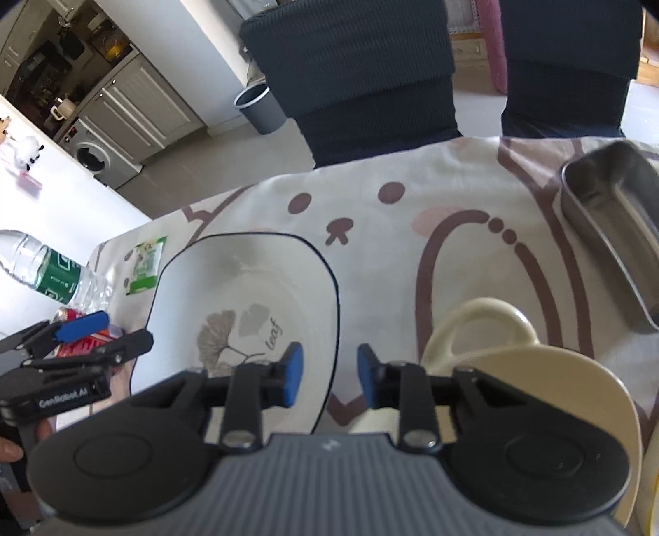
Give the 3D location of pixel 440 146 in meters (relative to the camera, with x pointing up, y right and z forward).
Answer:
(0.135, 0.113, 0.277)

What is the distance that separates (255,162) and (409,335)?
1.635 metres

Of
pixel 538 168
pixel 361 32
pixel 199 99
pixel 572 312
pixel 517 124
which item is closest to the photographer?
pixel 572 312

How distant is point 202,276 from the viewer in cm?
23.1

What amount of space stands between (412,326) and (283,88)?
2.037ft

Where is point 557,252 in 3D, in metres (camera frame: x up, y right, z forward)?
(0.022, 0.187, 0.199)

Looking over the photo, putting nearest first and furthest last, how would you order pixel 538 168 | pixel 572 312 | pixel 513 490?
1. pixel 513 490
2. pixel 572 312
3. pixel 538 168

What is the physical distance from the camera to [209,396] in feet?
0.263

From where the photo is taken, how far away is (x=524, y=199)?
225mm

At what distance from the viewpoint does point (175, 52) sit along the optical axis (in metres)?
1.297

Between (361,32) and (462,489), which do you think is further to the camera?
(361,32)

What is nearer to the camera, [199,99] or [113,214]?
[113,214]

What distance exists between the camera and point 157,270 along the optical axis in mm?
363

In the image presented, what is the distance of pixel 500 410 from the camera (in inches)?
2.40

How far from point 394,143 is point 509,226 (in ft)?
1.963

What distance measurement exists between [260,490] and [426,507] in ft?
0.091

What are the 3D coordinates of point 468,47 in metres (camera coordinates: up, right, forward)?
(1.296, 0.773, 1.211)

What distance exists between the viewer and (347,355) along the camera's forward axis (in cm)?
23.4

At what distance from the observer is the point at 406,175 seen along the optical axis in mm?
281

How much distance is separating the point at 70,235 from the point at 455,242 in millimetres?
1059

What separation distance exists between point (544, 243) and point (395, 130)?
613mm

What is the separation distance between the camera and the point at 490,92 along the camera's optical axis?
121.3 cm

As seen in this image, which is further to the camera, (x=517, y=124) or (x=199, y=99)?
(x=199, y=99)
